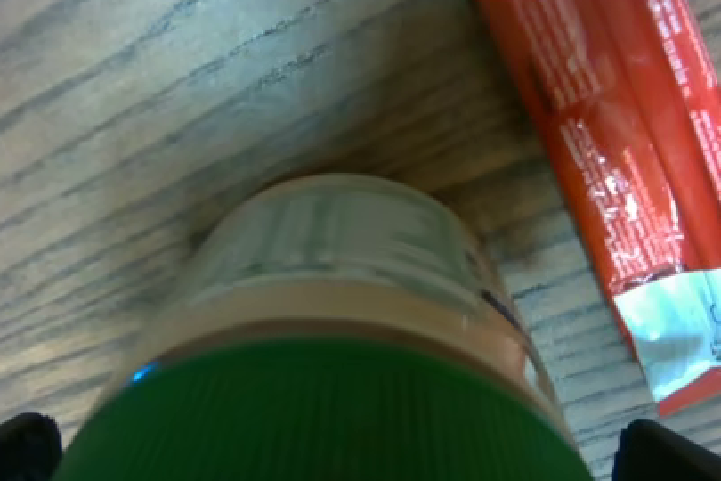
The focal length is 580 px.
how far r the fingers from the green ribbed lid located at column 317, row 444 0.043 m
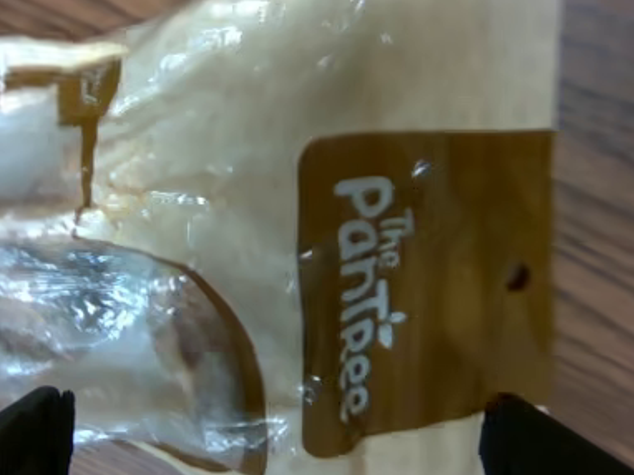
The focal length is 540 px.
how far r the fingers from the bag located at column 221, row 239 0.054 m
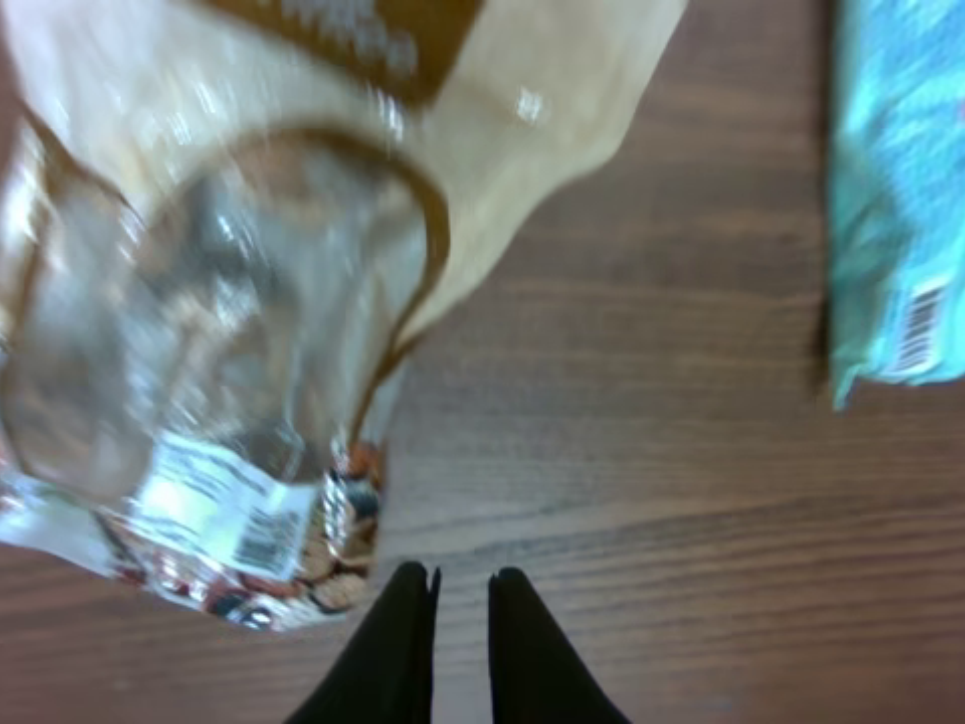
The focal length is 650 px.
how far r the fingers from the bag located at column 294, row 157 0.126 m
